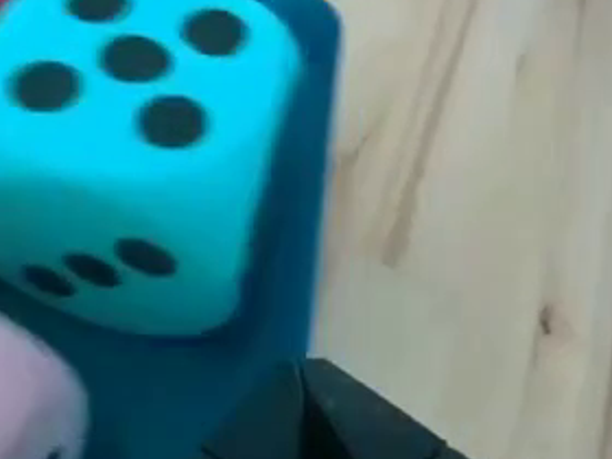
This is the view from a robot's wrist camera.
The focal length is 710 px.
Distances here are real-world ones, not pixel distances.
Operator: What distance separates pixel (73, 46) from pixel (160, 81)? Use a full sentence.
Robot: A string stretched from pixel (73, 46) to pixel (160, 81) would measure 2.5 cm.
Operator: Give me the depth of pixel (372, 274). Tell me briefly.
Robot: The distance between the lens and pixel (372, 274) is 24.9 cm.
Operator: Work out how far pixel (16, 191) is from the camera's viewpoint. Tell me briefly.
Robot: Pixel (16, 191) appears at a camera distance of 16.9 cm.
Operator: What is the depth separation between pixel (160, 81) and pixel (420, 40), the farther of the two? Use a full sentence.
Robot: How much farther pixel (420, 40) is than pixel (160, 81) from the camera: 13.9 cm.
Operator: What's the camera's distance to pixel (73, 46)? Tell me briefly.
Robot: The picture puts pixel (73, 46) at a depth of 17.5 cm.
